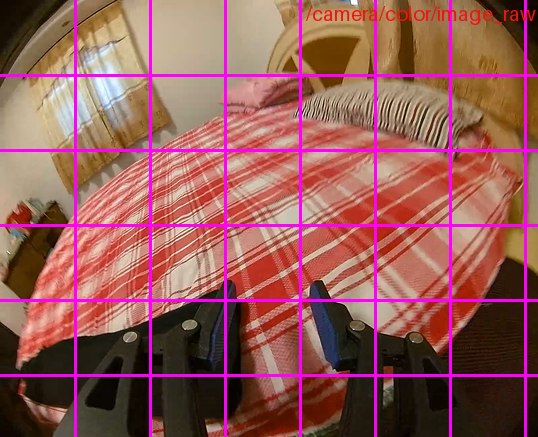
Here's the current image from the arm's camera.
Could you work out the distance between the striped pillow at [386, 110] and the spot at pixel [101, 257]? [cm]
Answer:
It comes to 85.1 cm.
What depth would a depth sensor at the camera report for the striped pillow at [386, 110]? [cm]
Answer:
39.8 cm or so.
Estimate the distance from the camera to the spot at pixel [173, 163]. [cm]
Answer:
Looks like 75.1 cm.
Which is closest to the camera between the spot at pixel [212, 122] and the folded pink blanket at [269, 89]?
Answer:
The folded pink blanket at [269, 89] is nearer the lens.
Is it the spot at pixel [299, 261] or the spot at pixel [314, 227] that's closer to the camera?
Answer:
The spot at pixel [299, 261].
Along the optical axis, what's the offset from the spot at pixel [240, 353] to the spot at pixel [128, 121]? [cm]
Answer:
138.7 cm behind.
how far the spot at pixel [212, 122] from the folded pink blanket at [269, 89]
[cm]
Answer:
About 43.6 cm.
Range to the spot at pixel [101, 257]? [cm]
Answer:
It's 42.7 cm away.
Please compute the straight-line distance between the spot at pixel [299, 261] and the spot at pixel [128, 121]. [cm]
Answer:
232.4 cm
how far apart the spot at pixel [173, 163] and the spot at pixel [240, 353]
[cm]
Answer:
79.9 cm
